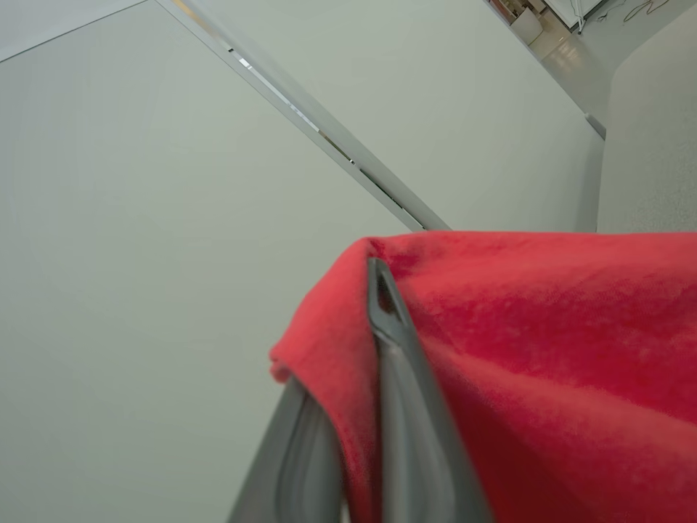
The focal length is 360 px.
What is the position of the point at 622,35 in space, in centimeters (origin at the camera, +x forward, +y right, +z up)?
(222.9, 187.1, 153.6)

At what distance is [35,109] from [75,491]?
0.446 m

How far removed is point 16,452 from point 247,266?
12.30 inches

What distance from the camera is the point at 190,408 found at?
43.2 centimetres

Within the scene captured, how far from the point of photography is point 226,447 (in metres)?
0.442

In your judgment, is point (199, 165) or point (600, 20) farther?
point (600, 20)

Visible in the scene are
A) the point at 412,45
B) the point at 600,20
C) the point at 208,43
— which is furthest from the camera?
the point at 600,20

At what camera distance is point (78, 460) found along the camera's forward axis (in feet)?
1.202

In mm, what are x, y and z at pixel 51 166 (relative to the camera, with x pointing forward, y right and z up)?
(416, -360, 115)

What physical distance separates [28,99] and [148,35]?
18.8cm

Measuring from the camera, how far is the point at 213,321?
1.534 ft

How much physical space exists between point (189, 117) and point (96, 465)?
45.5cm

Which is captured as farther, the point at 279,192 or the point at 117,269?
the point at 279,192

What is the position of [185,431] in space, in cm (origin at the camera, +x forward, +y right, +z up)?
(42.4, -19.3, -20.2)

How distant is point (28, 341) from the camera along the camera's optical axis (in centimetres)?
36.8

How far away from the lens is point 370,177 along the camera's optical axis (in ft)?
2.145

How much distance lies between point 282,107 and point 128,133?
24.1cm

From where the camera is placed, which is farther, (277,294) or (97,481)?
(277,294)

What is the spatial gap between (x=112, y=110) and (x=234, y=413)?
43.4 centimetres

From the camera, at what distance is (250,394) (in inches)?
18.45

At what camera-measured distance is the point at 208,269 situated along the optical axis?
0.479 meters

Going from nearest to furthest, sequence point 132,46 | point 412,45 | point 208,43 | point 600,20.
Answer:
1. point 132,46
2. point 208,43
3. point 412,45
4. point 600,20

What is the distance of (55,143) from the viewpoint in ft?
1.389
